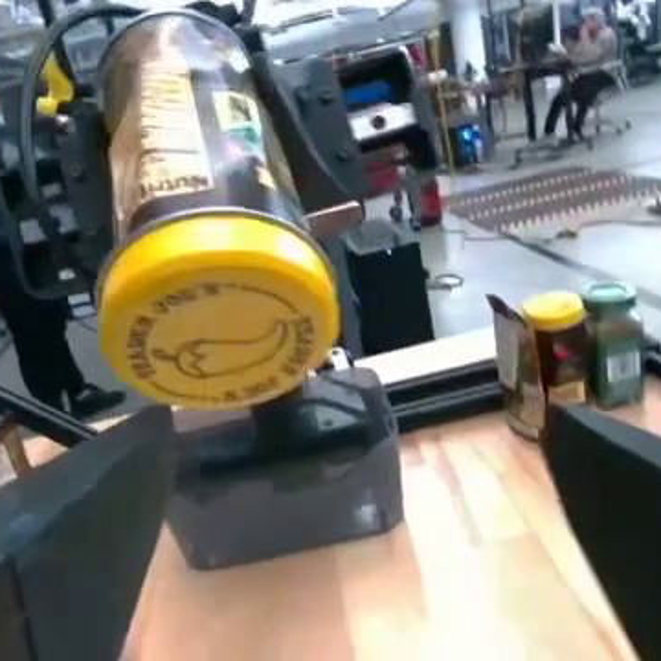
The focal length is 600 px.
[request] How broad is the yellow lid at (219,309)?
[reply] The true width of the yellow lid at (219,309) is 4.6 cm.
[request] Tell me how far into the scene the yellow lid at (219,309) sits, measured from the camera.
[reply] Seen from the camera, the yellow lid at (219,309) lies at a depth of 11.4 cm.
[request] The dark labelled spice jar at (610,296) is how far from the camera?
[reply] From where the picture was taken, the dark labelled spice jar at (610,296) is about 51.3 cm away.
